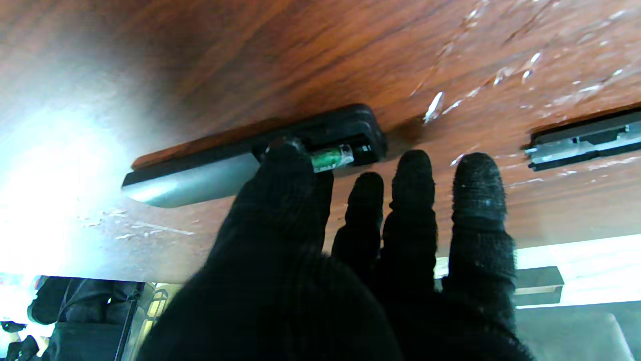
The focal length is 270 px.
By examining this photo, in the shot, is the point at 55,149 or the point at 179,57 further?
the point at 55,149

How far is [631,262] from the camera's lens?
349 millimetres

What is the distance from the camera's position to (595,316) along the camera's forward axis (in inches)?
14.37

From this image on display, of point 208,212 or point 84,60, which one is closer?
point 84,60

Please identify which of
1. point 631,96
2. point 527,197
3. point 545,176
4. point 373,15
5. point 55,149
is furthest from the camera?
point 527,197

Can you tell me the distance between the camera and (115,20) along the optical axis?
0.270 feet

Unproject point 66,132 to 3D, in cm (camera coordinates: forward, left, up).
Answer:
(12.9, 12.3, 2.1)

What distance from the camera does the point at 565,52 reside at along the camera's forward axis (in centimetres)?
9.6

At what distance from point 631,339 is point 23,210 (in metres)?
0.67

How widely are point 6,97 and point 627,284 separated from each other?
1.987 ft

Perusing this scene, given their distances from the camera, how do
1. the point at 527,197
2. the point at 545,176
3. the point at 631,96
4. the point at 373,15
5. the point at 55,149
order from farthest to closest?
the point at 527,197, the point at 545,176, the point at 55,149, the point at 631,96, the point at 373,15

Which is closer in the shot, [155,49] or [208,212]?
[155,49]

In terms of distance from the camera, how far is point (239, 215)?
7.7 cm

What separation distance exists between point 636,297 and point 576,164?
0.34 metres

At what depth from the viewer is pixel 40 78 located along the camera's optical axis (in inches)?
3.95

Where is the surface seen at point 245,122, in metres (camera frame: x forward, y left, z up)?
(0.127, 0.036, 0.026)

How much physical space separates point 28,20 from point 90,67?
1.9 cm

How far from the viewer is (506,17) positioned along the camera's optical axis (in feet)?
0.28

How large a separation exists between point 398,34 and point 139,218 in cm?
24.2

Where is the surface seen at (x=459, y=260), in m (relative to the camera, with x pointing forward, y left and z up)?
(0.106, -0.053, -0.032)

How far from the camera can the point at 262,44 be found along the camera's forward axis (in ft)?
0.30

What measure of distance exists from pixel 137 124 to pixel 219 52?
6.2cm

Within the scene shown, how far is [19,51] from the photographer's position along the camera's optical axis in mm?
90
